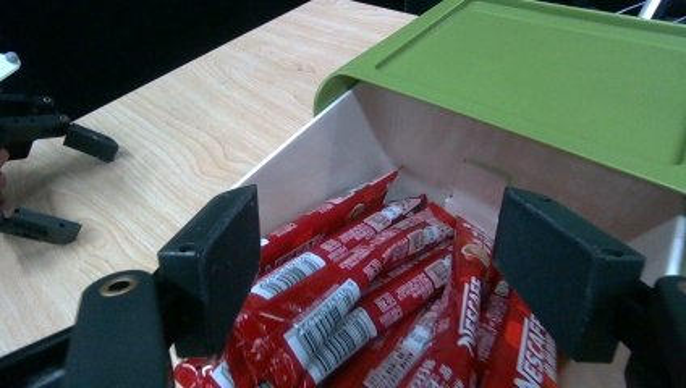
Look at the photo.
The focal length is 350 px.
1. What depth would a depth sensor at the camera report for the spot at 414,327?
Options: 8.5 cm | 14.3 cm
14.3 cm
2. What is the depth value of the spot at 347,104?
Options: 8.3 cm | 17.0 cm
17.0 cm
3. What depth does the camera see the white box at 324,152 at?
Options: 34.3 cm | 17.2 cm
17.2 cm
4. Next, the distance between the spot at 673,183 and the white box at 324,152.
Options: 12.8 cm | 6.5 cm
12.8 cm
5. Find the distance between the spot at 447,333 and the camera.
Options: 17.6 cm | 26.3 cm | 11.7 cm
11.7 cm
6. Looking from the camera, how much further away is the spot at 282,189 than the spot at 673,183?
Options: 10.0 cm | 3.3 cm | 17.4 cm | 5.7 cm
5.7 cm
